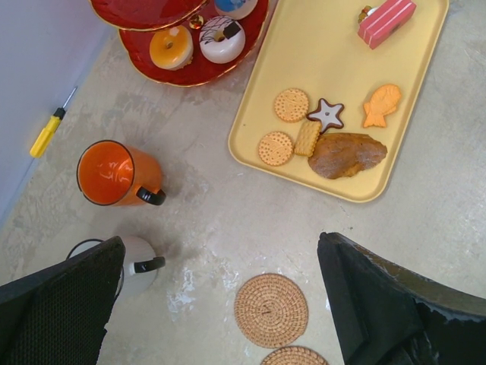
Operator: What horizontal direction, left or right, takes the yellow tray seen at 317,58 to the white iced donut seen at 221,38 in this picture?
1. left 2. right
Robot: 1. left
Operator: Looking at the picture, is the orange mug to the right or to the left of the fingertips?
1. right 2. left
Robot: 2. left
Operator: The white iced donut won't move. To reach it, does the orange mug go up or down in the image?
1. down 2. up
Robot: 2. up
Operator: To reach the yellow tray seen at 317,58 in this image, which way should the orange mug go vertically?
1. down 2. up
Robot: 2. up
